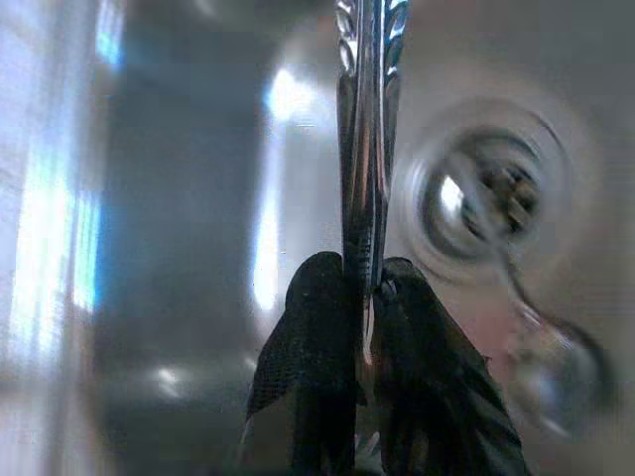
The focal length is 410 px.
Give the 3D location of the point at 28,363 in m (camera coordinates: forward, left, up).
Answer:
(0.294, 0.216, -0.090)

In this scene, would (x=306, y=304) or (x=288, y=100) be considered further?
(x=288, y=100)

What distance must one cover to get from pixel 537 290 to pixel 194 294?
0.224m

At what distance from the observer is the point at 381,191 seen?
8.1 cm

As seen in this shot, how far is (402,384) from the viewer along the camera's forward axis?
6.2 centimetres

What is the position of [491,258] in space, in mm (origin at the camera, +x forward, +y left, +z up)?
(219, -92, -10)

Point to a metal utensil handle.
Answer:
[363, 149]

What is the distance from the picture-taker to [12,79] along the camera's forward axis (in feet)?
0.977

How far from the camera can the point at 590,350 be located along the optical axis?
0.173 metres

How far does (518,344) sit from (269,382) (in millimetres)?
170

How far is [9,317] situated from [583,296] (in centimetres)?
37.9

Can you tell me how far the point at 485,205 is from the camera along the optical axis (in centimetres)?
22.7

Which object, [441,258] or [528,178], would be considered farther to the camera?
[441,258]

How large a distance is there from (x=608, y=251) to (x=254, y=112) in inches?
10.03

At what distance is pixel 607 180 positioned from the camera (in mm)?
181

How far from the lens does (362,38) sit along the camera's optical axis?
80 millimetres

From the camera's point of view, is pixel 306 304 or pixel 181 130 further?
pixel 181 130

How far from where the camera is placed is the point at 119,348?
0.851 ft

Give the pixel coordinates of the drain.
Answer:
[491,198]
